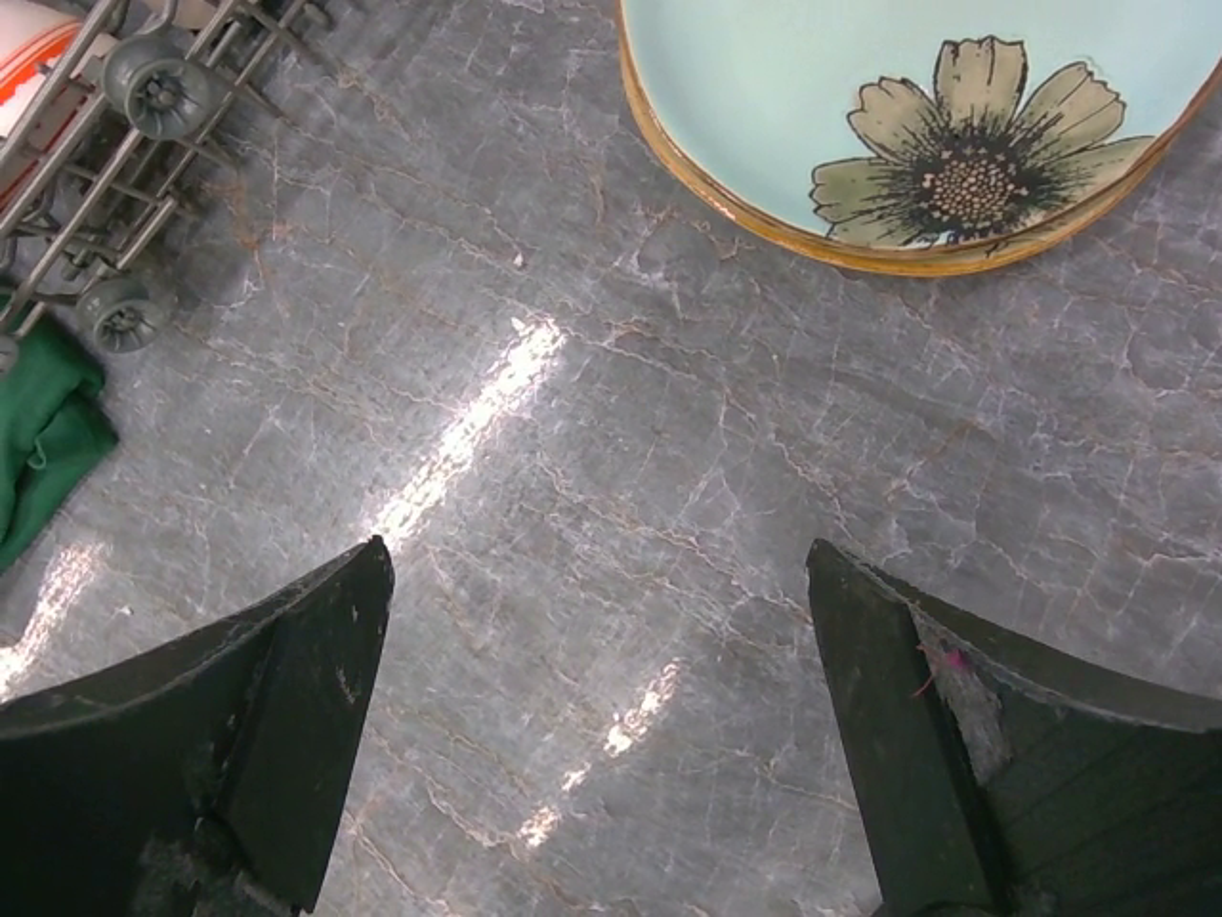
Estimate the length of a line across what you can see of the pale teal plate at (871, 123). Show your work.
Actual size ≈ 16.2 cm
Opposite edges: (659, 125), (1179, 125)
Size in the image = 1179 − 659 = 520 px
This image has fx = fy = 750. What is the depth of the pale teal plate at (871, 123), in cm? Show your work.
Depth = focal length × actual size ÷ size in the image = 750 × 16.2 ÷ 520 = 23.4 cm
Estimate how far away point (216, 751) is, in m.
0.084
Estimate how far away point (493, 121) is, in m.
0.310
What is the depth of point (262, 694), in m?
0.095
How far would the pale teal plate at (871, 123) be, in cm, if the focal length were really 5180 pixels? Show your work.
Depth = focal length × actual size ÷ size in the image = 5180 × 16.2 ÷ 520 = 161.4 cm
